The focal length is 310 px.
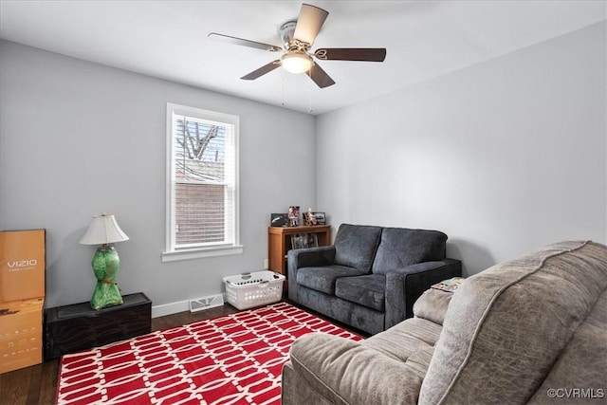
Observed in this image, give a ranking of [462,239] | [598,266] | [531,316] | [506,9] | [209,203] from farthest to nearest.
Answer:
[209,203]
[462,239]
[506,9]
[598,266]
[531,316]

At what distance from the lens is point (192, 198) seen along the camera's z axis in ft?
11.9

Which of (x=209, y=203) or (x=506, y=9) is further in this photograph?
(x=209, y=203)

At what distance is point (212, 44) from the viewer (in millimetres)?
2625

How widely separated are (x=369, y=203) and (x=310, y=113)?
5.60 ft

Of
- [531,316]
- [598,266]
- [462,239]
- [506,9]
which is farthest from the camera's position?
[462,239]

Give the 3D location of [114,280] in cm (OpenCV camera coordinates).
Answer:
(-175, 72, 283)

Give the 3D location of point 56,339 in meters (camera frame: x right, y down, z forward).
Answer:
(-1.97, 1.09, 2.45)

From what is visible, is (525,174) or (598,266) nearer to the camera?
(598,266)

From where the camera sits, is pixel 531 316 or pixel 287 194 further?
pixel 287 194

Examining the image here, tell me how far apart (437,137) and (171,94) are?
2.99 metres

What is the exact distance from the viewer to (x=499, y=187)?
9.34ft

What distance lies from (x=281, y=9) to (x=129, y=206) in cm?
239

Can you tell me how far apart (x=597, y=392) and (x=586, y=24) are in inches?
113

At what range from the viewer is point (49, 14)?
2236 mm

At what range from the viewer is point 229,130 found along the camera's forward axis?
3920mm

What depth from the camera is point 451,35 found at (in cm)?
249

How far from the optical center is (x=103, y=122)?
3.04m

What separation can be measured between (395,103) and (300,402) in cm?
341

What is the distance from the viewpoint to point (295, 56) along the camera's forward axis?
86.8 inches

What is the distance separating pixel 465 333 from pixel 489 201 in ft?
8.47

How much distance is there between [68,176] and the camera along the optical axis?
2.86m

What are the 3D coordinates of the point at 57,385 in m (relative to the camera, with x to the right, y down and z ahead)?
(-1.68, 1.25, 2.09)
